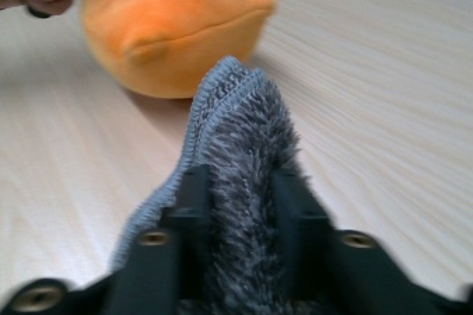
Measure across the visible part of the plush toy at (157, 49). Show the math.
Physical span ≈ 12.2 cm
Opposite edges: (90, 49), (253, 49)
Span in the image = 253 − 90 = 163 px
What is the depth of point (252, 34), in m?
0.212
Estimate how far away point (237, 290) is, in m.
0.077
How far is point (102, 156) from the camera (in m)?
0.230
